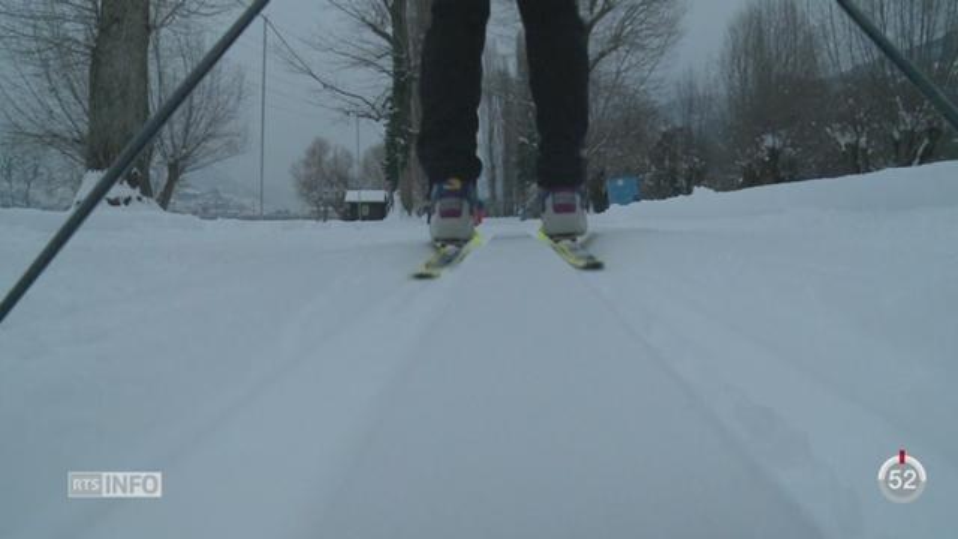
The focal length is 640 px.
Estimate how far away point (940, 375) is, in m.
0.811
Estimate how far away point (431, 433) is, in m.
0.737
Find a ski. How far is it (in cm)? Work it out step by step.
Position in the image: (446, 258)
Opposite edges: (413, 277), (481, 237)
Apparent size = √((481 − 413)² + (277 − 237)²) = 79 px
Real size ≈ 19.6 cm
Distance = focal length × real size ÷ apparent size = 640 × 19.6 ÷ 79 = 158.8 cm
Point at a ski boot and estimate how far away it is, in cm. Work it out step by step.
Position in the image: (454, 211)
Opposite edges: (449, 243), (458, 178)
Apparent size = √((458 − 449)² + (243 − 178)²) = 66 px
Real size ≈ 17.9 cm
Distance = focal length × real size ÷ apparent size = 640 × 17.9 ÷ 66 = 173.6 cm
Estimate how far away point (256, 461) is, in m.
0.730
